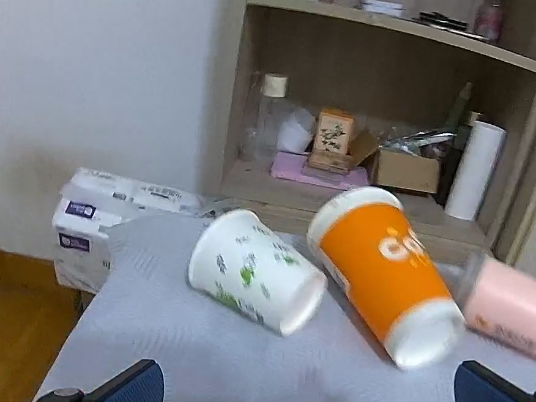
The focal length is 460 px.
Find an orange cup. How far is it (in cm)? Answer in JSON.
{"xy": [361, 235], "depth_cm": 35.0}
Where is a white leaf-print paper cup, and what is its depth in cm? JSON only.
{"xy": [242, 262], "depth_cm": 31.1}
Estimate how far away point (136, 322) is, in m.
0.312
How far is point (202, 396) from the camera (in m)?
0.270
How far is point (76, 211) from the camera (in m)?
0.828
